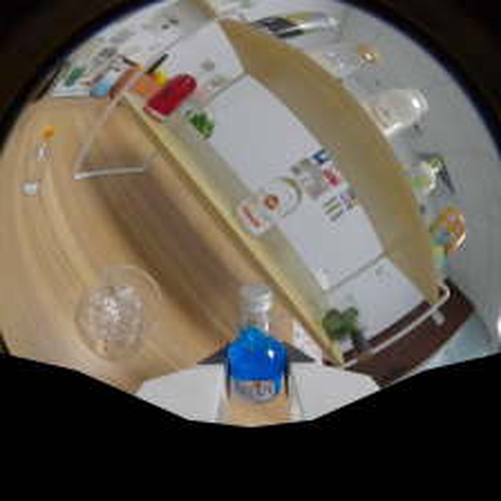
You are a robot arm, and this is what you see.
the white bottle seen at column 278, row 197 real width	35mm
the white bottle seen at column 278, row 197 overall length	63mm
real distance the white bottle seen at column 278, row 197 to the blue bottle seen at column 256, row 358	138mm
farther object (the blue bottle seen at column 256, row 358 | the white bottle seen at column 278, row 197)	the white bottle
